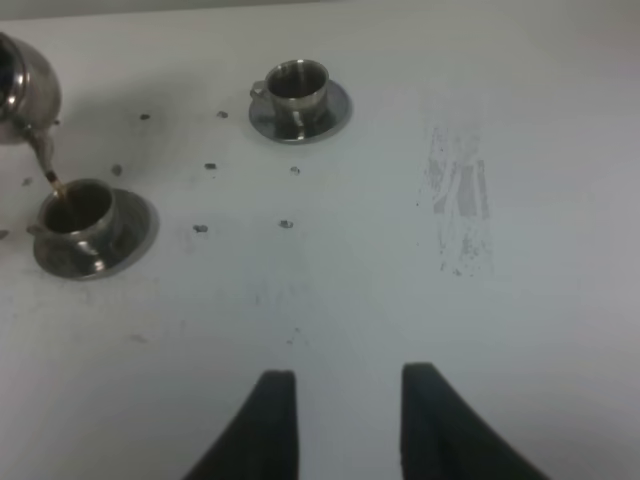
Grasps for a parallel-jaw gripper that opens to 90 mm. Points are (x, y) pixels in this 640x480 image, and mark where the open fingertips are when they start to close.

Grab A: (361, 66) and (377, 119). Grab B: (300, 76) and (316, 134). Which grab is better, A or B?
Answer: B

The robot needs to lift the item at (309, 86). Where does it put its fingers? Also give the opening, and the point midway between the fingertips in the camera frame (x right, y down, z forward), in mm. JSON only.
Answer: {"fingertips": [[252, 118], [345, 106]], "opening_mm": 86, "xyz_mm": [-17, -122, 557]}

